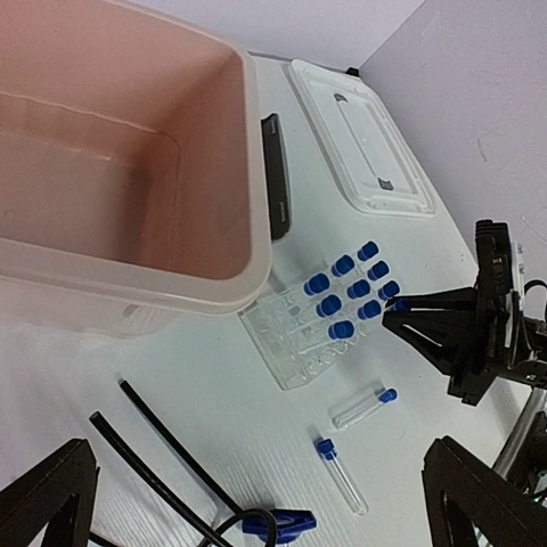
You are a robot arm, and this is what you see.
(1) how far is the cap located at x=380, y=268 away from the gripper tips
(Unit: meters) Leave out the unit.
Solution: 0.252
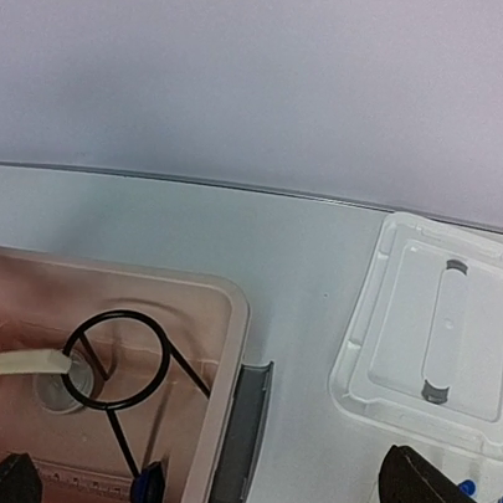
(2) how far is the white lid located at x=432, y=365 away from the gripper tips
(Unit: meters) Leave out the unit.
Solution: 0.383
